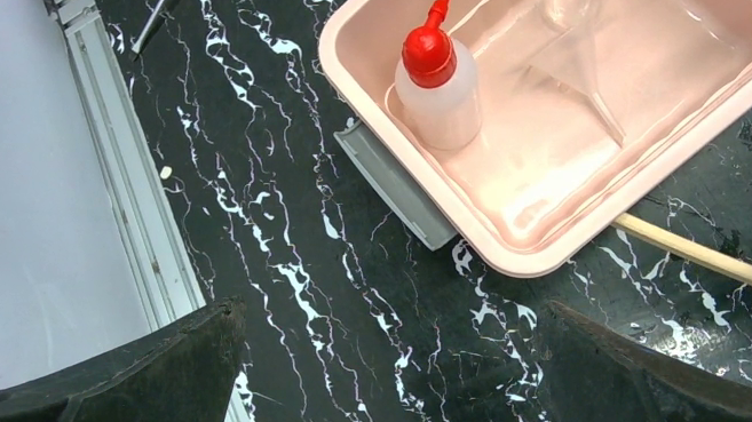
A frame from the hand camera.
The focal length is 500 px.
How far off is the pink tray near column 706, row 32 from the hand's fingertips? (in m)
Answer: 0.413m
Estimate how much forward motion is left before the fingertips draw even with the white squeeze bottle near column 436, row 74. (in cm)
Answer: 21.7cm
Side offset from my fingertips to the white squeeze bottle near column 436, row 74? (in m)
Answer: right: 0.029m
